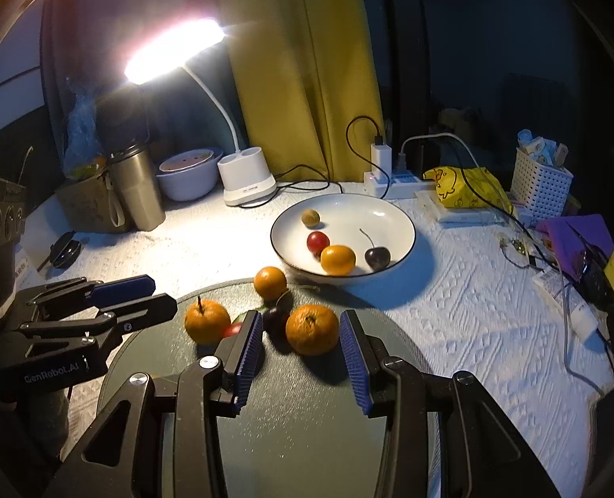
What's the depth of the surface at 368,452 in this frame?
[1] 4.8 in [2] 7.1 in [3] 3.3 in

[1] 4.8 in

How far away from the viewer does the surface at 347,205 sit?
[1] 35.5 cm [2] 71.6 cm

[1] 35.5 cm

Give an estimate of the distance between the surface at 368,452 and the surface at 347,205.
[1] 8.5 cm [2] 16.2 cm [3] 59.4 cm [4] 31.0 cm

[4] 31.0 cm

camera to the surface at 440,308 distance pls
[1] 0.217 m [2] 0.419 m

[1] 0.217 m

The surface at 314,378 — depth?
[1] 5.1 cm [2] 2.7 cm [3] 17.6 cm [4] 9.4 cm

[3] 17.6 cm

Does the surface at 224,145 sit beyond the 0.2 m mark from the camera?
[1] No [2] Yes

[2] Yes

